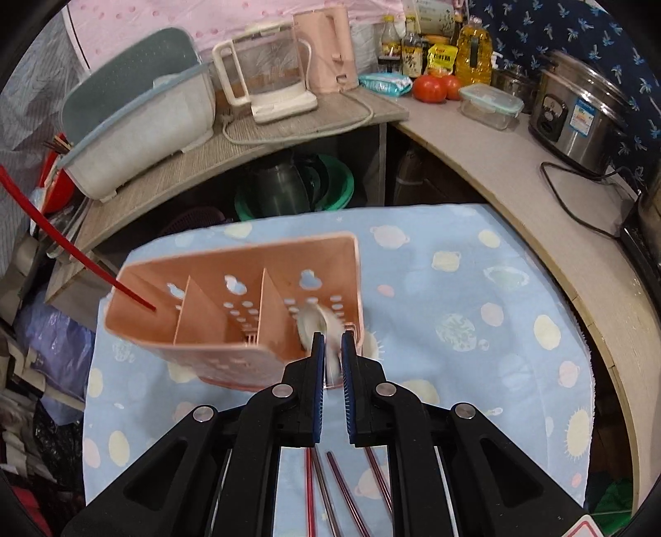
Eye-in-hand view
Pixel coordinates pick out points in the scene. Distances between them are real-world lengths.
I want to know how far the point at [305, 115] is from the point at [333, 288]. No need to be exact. about 17 inches
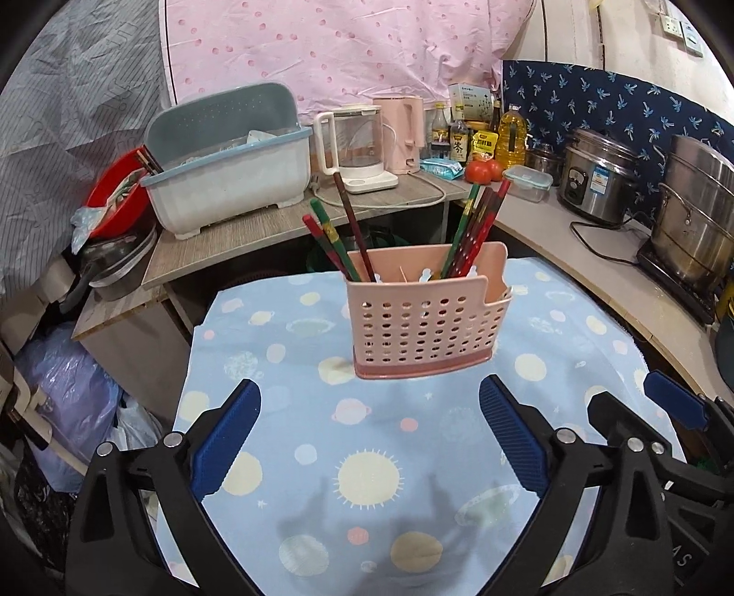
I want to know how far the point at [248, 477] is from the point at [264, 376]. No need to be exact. about 5 inches
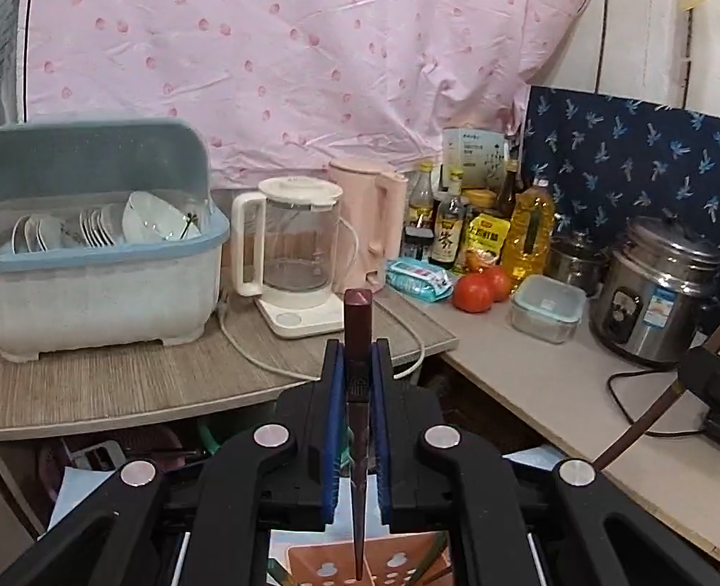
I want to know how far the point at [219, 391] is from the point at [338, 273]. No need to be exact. about 14 inches
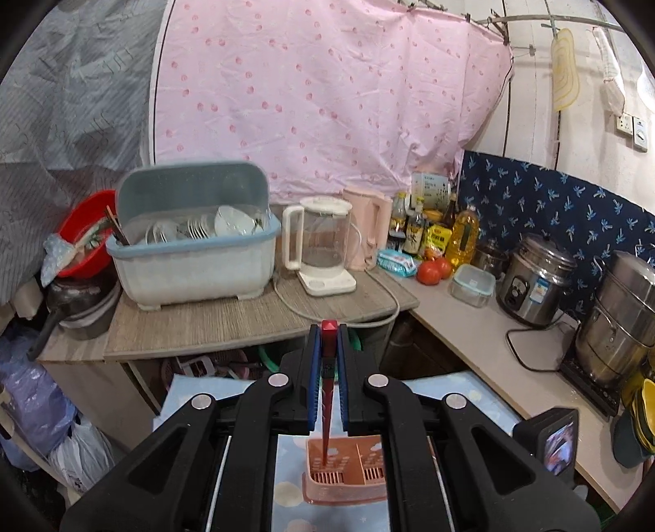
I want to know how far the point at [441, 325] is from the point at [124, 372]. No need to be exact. about 33 inches
